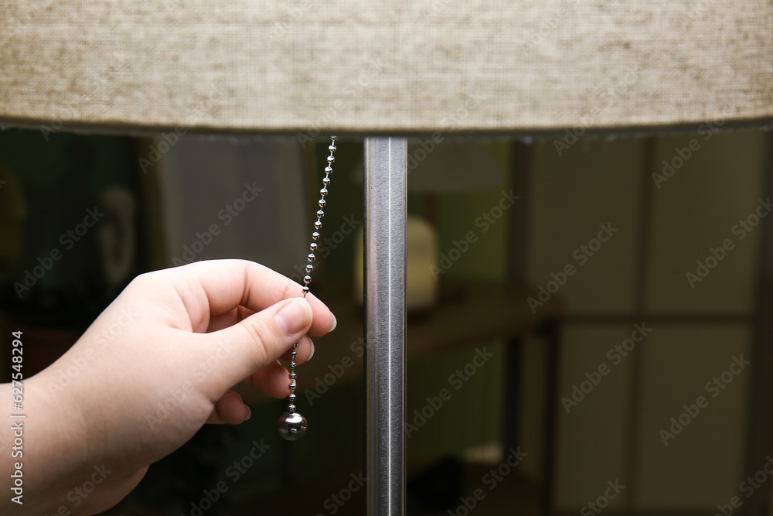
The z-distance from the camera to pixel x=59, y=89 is 33.4 centimetres.
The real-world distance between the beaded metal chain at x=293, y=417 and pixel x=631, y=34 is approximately 24.3 centimetres.
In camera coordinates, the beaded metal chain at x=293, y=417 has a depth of 46.9 centimetres.
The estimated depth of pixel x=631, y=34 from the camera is 32.0 centimetres.
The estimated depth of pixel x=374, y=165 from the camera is 41.5 centimetres.
